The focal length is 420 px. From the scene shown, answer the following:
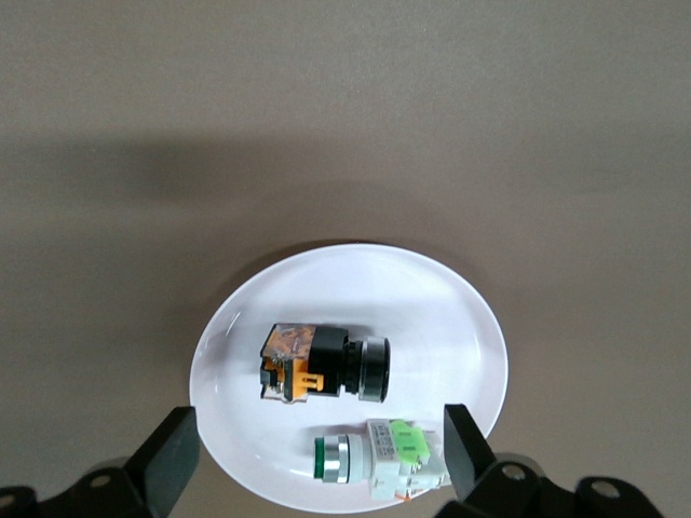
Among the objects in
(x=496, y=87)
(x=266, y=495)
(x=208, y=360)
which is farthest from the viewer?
(x=266, y=495)

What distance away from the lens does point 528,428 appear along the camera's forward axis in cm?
28.7

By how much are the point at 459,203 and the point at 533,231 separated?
49 mm

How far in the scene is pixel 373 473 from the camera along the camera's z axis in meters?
0.25

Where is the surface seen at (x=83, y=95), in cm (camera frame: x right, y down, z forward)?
(-12.4, -7.8, 19.5)

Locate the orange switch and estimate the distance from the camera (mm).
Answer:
(324,364), 210 mm

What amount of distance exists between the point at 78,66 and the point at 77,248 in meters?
0.09

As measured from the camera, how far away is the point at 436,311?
245 millimetres

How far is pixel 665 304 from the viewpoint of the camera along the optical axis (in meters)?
0.26

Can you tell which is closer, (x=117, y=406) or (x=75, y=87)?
(x=75, y=87)

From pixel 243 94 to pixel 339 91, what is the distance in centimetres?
4.7

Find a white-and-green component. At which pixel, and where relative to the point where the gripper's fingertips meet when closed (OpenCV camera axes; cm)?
(383, 459), offset (3.2, 5.7, 8.0)

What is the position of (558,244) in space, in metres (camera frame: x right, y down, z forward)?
(0.123, -0.010, 0.243)

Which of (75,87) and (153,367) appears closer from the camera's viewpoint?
(75,87)

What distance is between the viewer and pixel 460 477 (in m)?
0.13

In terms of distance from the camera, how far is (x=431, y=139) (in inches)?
8.54

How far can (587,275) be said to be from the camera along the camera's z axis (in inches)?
9.91

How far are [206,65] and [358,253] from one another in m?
0.12

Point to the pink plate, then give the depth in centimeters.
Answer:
(432,323), 24.7 centimeters

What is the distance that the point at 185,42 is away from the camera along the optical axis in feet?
0.63
